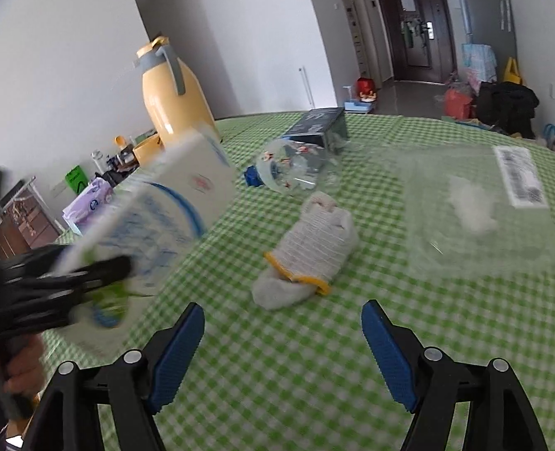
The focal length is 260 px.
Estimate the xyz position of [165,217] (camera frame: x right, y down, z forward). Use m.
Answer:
(-0.100, -0.007, 0.213)

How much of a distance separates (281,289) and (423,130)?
1.317 feet

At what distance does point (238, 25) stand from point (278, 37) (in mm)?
659

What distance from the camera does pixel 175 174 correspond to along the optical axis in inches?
8.56

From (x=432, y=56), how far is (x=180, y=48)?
438.1 centimetres

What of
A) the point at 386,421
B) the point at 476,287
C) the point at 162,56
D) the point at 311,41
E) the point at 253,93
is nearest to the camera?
the point at 386,421

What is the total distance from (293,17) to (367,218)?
2986mm

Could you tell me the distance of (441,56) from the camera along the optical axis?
3.134m

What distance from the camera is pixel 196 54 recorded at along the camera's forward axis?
3.198 metres

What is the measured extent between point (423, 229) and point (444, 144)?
221 mm

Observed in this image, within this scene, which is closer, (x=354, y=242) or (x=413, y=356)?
(x=413, y=356)

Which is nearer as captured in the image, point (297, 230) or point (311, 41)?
point (297, 230)

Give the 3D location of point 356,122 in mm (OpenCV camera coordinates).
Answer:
(164, -217, 489)

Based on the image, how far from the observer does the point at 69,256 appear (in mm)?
141

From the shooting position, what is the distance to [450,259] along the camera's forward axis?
19.7 cm

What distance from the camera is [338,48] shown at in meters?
2.464

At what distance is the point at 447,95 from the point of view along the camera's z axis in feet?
6.351

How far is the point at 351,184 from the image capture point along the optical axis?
12.82 inches

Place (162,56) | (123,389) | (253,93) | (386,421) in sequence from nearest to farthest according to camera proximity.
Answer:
1. (123,389)
2. (386,421)
3. (162,56)
4. (253,93)

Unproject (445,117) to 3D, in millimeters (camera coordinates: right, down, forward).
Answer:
(1638, -1080, 1953)

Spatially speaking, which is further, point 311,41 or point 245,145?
point 311,41

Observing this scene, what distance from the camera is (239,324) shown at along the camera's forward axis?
0.705 feet

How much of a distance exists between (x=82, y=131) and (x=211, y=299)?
269.2 centimetres
